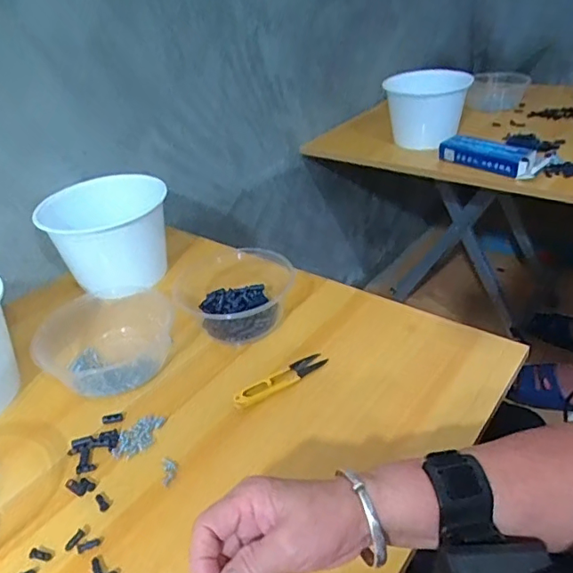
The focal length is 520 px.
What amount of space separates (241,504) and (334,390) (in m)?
0.197

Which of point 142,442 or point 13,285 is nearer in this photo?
point 142,442

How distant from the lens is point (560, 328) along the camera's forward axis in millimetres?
1054

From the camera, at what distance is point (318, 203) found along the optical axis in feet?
3.428

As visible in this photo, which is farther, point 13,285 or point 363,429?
point 13,285

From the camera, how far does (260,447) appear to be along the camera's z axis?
0.443m

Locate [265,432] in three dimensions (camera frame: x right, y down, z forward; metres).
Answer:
(-0.018, 0.128, 0.451)

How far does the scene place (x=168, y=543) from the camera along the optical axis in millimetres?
384

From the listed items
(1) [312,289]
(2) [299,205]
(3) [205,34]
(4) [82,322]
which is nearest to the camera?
(4) [82,322]

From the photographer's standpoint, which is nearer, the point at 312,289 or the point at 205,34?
the point at 312,289

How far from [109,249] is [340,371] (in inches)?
12.62

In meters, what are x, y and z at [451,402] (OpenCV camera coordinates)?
(0.150, 0.105, 0.468)

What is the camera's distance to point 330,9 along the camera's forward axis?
885mm

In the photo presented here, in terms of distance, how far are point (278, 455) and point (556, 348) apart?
0.828 m

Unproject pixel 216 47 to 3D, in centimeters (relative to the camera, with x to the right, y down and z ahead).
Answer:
(-10.6, -36.2, 78.2)

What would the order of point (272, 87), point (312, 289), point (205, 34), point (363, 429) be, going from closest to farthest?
point (363, 429) < point (312, 289) < point (205, 34) < point (272, 87)

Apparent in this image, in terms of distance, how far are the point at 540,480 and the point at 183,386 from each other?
1.061 feet

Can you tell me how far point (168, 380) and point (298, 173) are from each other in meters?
0.564

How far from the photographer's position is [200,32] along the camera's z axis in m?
0.754

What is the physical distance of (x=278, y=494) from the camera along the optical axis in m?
0.306

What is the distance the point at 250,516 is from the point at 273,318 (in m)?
0.275

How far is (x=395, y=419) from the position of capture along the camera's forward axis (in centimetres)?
45.6

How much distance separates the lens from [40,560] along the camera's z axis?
381 mm
